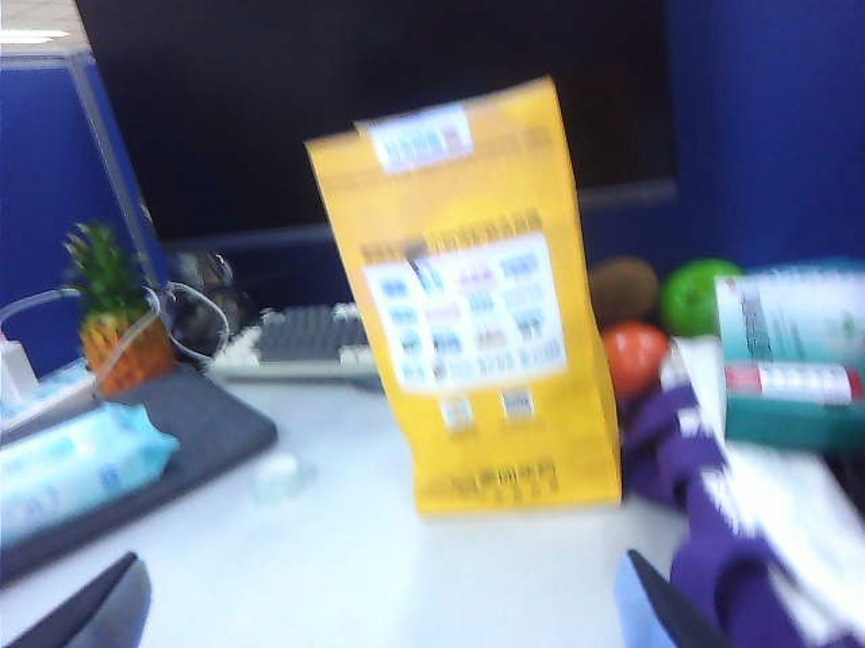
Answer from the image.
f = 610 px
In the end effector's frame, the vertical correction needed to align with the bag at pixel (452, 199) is 4.3 centimetres down.
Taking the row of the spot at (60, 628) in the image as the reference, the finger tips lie above it.
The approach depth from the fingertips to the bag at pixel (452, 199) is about 27.8 centimetres.
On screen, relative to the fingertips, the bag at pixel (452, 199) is higher.
